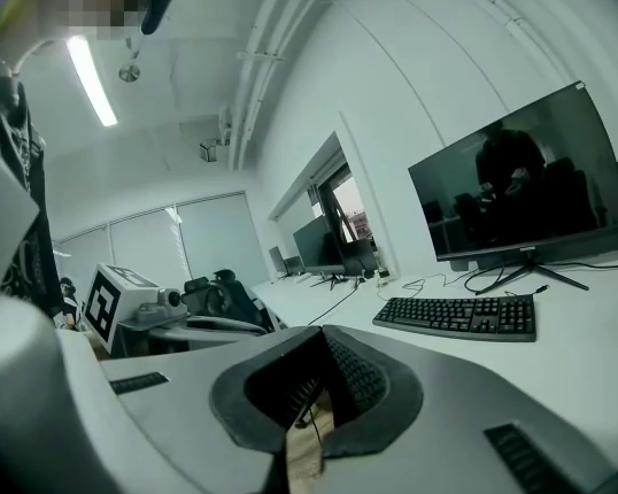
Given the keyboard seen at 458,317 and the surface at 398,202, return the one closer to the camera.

the keyboard seen at 458,317

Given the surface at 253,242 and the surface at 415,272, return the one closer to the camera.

the surface at 415,272

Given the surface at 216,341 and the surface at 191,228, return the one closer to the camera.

the surface at 216,341

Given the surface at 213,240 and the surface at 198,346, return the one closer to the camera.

the surface at 198,346

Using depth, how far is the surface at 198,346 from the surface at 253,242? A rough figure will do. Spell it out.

two hundred ninety-six centimetres

